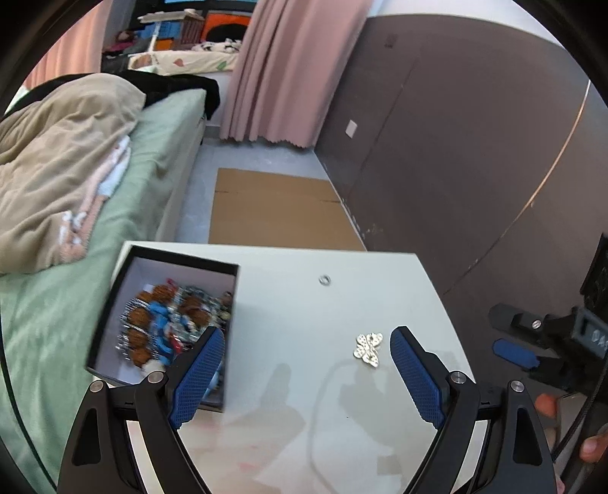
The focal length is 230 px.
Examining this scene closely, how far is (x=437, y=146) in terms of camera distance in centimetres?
65.2

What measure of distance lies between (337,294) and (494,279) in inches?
20.61

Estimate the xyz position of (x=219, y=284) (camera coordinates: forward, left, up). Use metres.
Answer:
(0.202, 0.079, -0.018)

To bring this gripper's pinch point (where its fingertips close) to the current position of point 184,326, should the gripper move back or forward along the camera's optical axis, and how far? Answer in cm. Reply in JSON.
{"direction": "forward", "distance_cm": 3.1}

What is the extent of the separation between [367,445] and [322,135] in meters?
1.74

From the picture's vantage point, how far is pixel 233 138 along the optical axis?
144.5cm

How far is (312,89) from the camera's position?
3.885 ft

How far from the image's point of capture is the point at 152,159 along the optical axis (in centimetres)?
37.6

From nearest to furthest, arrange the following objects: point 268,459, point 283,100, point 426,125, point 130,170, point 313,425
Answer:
point 268,459, point 313,425, point 130,170, point 426,125, point 283,100

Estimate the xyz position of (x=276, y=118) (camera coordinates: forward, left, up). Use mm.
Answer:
(1313, 196, 957)

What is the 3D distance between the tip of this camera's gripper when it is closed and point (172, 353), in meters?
0.11

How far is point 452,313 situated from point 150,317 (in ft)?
2.49

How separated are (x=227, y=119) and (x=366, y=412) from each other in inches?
62.09

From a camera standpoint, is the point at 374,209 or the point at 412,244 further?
the point at 374,209

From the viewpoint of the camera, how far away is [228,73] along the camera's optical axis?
1.04 meters

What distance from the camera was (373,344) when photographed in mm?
244

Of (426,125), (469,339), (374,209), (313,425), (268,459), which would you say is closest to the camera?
(268,459)

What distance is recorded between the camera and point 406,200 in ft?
2.71

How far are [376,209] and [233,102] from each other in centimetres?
107.5

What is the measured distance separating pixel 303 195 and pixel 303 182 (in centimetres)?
14.5

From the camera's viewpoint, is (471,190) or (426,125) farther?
(426,125)

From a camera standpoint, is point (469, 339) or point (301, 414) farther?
point (469, 339)

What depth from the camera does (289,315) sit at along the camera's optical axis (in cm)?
24.1

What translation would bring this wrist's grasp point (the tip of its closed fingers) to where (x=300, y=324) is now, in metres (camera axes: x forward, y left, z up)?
(0.108, 0.006, -0.028)

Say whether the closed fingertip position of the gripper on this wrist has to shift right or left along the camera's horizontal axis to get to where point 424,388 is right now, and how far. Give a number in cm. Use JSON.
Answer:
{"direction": "right", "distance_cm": 4.5}

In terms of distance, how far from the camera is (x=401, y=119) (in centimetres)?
80.0

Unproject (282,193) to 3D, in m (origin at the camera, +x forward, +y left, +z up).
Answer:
(1.164, 0.122, 0.363)
